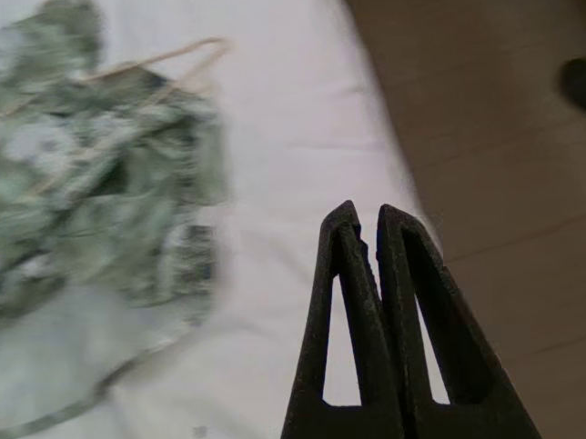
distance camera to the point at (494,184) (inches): 43.6
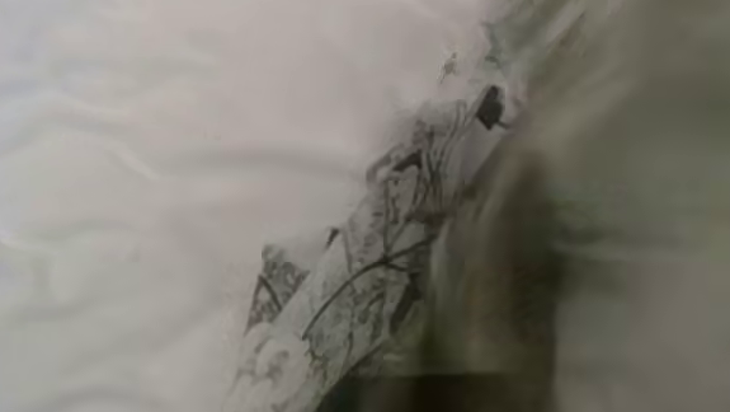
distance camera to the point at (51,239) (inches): 15.2
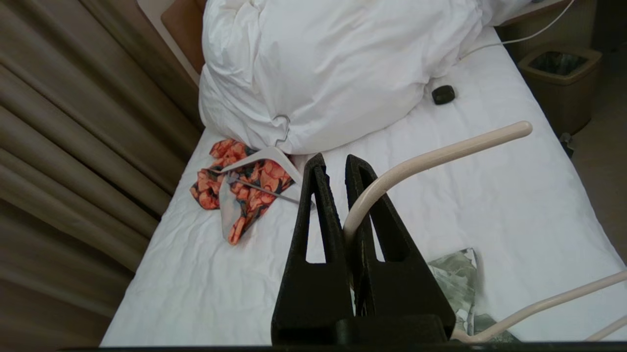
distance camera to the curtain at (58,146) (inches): 53.0
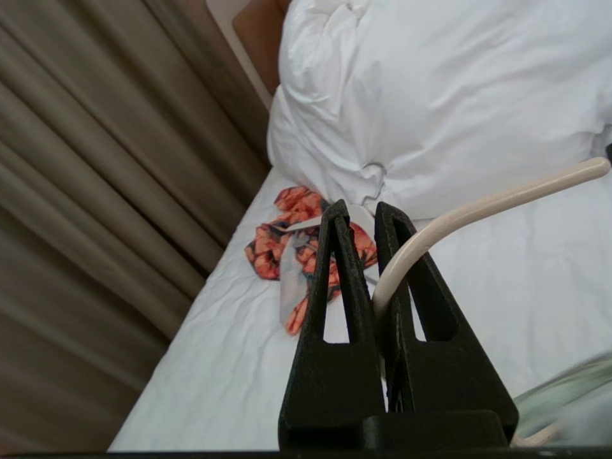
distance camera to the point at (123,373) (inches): 61.7
